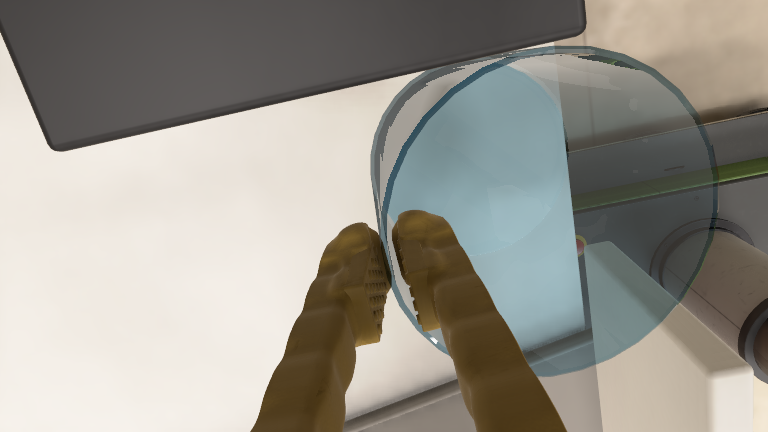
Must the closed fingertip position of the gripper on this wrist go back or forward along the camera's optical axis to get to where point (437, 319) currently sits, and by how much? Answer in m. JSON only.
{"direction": "back", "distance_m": 0.034}

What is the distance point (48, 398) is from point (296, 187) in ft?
0.789

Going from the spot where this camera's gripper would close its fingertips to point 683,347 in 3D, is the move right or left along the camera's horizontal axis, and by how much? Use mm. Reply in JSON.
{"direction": "right", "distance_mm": 89}

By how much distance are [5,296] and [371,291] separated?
324mm

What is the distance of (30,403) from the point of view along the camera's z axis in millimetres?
377

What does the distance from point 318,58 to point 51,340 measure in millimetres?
362

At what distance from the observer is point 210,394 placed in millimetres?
375

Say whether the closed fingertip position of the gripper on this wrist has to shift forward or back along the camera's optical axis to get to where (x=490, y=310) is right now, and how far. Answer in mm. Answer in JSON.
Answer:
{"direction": "back", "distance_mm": 60}

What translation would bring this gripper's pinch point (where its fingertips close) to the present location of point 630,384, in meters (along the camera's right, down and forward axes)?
(0.098, 0.056, 0.043)

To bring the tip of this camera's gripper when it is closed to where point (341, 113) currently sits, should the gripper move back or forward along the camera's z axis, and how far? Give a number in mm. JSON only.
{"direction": "forward", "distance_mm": 140}

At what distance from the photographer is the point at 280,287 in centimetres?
34.9

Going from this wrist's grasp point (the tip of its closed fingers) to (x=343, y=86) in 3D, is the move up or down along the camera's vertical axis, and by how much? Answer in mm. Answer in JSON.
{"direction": "up", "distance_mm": 36}

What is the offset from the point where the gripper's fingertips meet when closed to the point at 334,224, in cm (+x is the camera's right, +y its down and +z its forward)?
(-3.4, -0.7, 16.2)

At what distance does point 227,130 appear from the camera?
1.037 feet

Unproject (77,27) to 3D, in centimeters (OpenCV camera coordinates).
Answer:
(-5.2, -3.2, 9.1)

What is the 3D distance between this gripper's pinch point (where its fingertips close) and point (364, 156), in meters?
0.157

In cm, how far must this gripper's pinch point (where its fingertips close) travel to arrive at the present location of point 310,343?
6.0

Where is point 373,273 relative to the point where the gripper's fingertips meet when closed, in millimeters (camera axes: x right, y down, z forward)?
(-6, 4, -22)

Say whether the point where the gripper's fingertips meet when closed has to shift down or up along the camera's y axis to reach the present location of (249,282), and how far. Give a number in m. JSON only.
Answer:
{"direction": "down", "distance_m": 0.031}

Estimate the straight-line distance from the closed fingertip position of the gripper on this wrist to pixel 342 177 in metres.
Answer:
0.159
